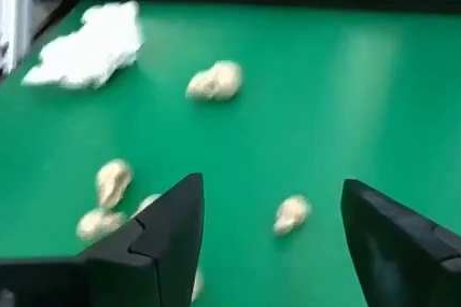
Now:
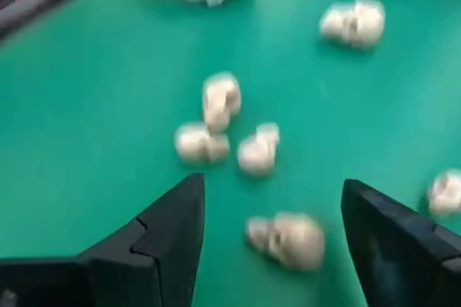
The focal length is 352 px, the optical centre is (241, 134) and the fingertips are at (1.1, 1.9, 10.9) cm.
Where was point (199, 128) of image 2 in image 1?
[96, 212]
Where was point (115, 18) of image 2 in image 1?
[13, 121]
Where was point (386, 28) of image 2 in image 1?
[245, 76]
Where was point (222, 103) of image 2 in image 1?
[112, 185]
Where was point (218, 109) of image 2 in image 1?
[109, 190]
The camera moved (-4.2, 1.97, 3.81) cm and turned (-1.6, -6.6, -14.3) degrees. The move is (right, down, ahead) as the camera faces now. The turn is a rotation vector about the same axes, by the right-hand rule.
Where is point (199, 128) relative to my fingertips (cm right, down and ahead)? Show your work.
Same point in image 1: (96, 212)
Lens distortion: small
With the camera's turn undone = (96, 212) rotated by (1.6, 6.6, 14.3) degrees = (129, 167)
Disparity in x = 129 - 199 = -70 px
Pixels from centre = 129 - 241 = -112 px
Depth = (focal length × move right - pixels from centre × move ahead) / disparity = (352 × (-4.2) - (-112) × 3.81) / (-70) = (-1478.4 - (-426.72)) / (-70) = -1051.68 / (-70) = 15.0 cm
Right of the camera = (x - centre x) × depth / focal length = (199 - 241) × 15.0 / 352 = -1.8 cm
Down from the camera = (y - centre y) × depth / focal length = (128 - 134) × 15.0 / 352 = -0.3 cm
Offset = (right, down, depth) - fingertips = (-1.8, -0.3, 15.0) - (1.1, 1.9, 10.9) = (-2.9, -2.2, 4.1) cm
If I closed now, would that point be between the fingertips? no
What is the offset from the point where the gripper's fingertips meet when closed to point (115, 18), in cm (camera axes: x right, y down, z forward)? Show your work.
Same point in image 1: (13, 121)
Lens distortion: small
With the camera's turn undone = (13, 121) rotated by (1.6, 6.6, 14.3) degrees = (76, 65)
Disparity in y = 65 - 18 = 47 px
Pixels from centre = 65 - 134 = -69 px
Depth = (focal length × move down - pixels from centre × move ahead) / disparity = (352 × 1.97 - (-69) × 3.81) / 47 = (693.44 - (-262.89)) / 47 = 956.33 / 47 = 20.3 cm
Right of the camera = (x - centre x) × depth / focal length = (115 - 241) × 20.3 / 352 = -7.3 cm
Down from the camera = (y - centre y) × depth / focal length = (18 - 134) × 20.3 / 352 = -6.7 cm
Offset = (right, down, depth) - fingertips = (-7.3, -6.7, 20.3) - (1.1, 1.9, 10.9) = (-8.4, -8.6, 9.4) cm
If I closed now, would that point be between the fingertips? no
